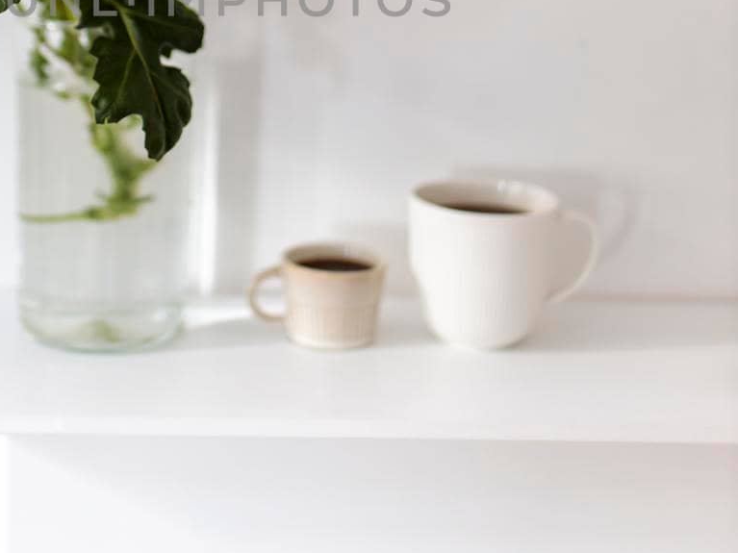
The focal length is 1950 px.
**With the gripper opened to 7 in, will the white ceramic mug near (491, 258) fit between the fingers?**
yes

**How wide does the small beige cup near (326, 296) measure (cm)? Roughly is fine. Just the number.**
8

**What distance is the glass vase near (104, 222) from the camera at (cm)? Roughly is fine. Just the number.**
124

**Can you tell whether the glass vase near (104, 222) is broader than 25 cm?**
no

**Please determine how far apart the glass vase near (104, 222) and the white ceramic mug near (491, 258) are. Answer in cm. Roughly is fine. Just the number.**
24

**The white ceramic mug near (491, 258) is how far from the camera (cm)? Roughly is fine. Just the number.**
122

